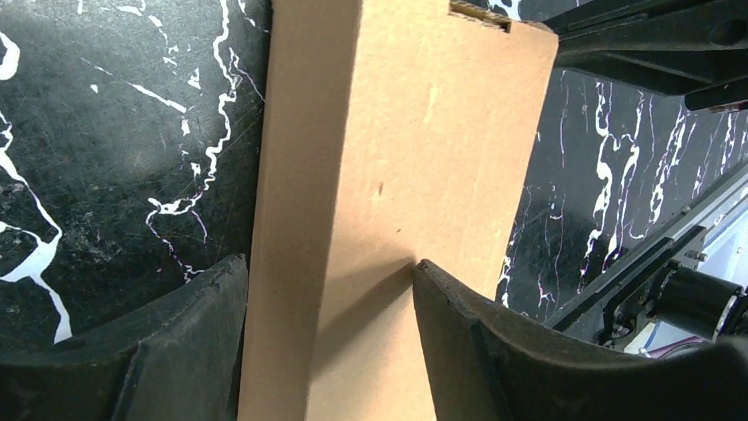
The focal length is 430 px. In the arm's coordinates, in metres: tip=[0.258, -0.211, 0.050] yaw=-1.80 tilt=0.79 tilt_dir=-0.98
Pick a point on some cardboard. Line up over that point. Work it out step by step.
Cardboard: at (409, 75)
Spot straight below the gripper: (328, 265)
Offset right in the image ~ 0.016 m
Offset up in the image ~ 0.062 m
Image right, in the arm's axes = (cos(yaw), sin(yaw)) = (cos(-1.80), sin(-1.80)) = (-0.227, -0.974)
Image up, in the arm's axes = (-sin(yaw), cos(yaw)) = (0.974, -0.227)
Move = offset right * image right + offset up * image up = 0.016 * (-0.227, -0.974) + 0.062 * (0.974, -0.227) = (0.057, -0.030) m
Target = tip + move = (0.258, -0.211) + (0.057, -0.030) = (0.315, -0.241) m
Length of the move = sqrt(0.057**2 + (-0.030)**2) = 0.064 m
Already lined up (within 0.02 m)? 0.064 >= 0.02, so no
